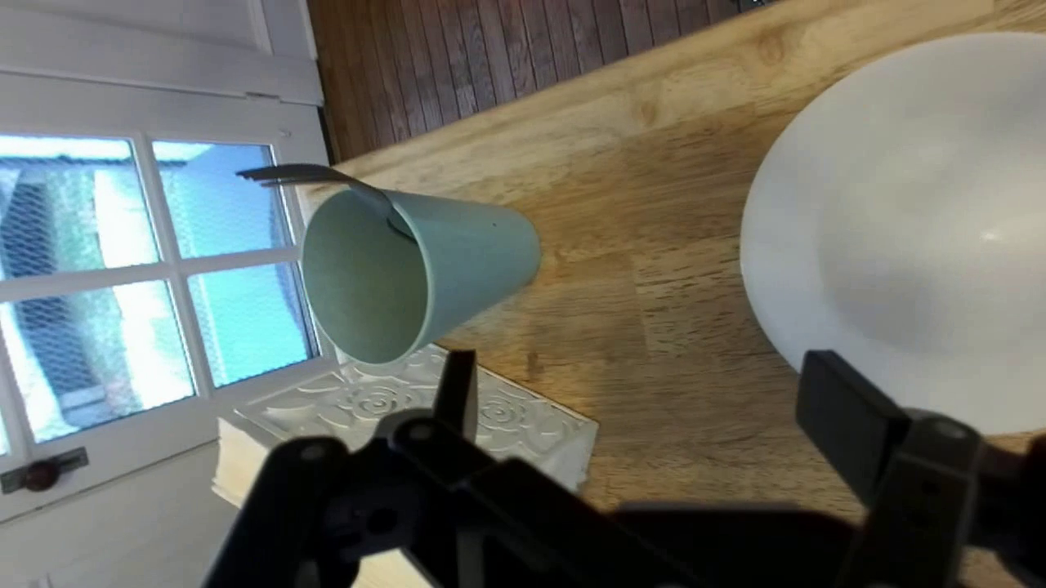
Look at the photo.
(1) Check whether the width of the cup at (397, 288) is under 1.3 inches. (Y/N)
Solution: N.
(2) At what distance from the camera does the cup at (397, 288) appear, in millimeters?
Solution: 341 millimeters.
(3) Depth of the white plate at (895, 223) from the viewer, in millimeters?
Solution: 280 millimeters.
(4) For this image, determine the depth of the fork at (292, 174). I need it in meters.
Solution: 0.256 meters.
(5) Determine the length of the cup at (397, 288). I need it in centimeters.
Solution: 13.7 centimeters.
